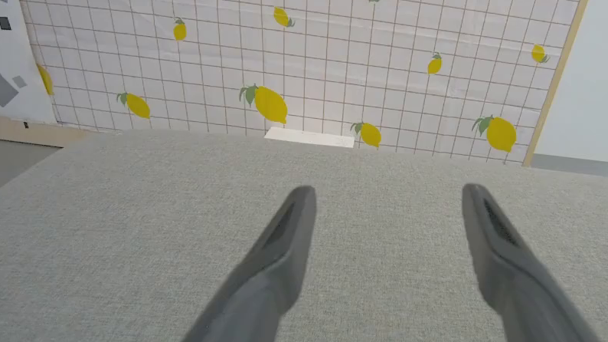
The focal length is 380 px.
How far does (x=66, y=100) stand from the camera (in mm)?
1091

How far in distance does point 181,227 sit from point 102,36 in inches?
33.34

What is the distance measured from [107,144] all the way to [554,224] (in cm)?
47.2

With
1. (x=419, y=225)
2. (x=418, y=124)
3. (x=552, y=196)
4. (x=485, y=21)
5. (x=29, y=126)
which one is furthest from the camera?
(x=29, y=126)

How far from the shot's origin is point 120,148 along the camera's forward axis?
445 mm

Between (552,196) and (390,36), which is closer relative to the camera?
(552,196)

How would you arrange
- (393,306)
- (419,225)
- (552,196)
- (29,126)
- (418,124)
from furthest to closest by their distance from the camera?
(29,126)
(418,124)
(552,196)
(419,225)
(393,306)

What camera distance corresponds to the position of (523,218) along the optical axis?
0.320 meters

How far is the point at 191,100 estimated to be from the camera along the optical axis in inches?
40.16

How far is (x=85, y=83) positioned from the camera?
1053 millimetres

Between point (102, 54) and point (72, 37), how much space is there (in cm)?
7.4

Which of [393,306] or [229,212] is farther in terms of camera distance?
[229,212]

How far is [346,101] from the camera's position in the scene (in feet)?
3.089

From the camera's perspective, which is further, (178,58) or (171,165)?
(178,58)

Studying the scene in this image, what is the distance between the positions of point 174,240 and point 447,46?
0.758 meters

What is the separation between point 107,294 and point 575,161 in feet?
4.237

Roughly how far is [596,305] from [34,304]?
0.367m

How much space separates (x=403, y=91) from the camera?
2.952ft

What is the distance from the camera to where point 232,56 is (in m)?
0.941

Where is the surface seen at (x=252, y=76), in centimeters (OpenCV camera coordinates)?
(-12.3, -23.2, 95.5)

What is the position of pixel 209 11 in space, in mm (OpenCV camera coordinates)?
(-210, -360, 896)

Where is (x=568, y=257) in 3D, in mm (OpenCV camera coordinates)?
(216, 72, 275)

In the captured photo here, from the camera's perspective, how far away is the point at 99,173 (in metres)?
0.391
